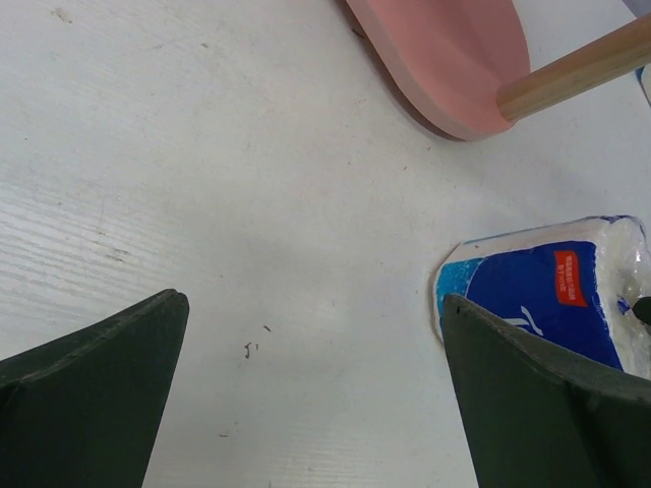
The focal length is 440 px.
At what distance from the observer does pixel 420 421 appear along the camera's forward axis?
0.30m

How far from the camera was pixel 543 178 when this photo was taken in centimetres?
43.4

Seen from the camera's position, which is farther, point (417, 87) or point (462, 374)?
point (417, 87)

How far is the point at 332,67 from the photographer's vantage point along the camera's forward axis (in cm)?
30.4

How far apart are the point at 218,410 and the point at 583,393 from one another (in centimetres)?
19.4

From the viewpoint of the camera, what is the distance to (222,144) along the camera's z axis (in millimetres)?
250

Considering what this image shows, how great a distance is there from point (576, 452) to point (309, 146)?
241 mm

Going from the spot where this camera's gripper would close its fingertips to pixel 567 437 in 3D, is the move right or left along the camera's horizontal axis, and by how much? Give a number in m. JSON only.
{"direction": "right", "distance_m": 0.044}

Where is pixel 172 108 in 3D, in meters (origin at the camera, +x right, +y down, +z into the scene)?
(-0.082, -0.073, 0.237)

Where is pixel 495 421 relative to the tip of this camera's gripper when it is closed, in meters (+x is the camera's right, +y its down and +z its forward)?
(0.044, 0.022, -0.050)

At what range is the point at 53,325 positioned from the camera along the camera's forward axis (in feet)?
0.63

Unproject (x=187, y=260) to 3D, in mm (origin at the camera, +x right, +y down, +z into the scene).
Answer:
(-72, 9, 228)

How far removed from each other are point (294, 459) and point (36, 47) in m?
0.25

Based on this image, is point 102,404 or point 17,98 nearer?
point 102,404

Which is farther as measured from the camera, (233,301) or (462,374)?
(233,301)

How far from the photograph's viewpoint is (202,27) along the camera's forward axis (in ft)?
0.83

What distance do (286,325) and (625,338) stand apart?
0.19m

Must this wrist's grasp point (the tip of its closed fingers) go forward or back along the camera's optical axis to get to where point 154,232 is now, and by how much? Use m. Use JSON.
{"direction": "forward", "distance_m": 0.072}

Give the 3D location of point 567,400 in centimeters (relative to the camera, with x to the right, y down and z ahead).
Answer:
(3.9, 2.5, 7.0)

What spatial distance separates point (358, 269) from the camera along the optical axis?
289mm

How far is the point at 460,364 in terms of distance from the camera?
127 millimetres

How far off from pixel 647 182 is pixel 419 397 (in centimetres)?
49.2

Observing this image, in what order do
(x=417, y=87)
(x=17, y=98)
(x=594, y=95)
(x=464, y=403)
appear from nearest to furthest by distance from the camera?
(x=464, y=403) < (x=17, y=98) < (x=417, y=87) < (x=594, y=95)

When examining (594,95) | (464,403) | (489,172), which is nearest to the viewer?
(464,403)

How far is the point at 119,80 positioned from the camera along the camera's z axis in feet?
0.73

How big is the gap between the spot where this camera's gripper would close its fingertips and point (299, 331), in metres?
0.11

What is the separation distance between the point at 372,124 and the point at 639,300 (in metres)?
0.20
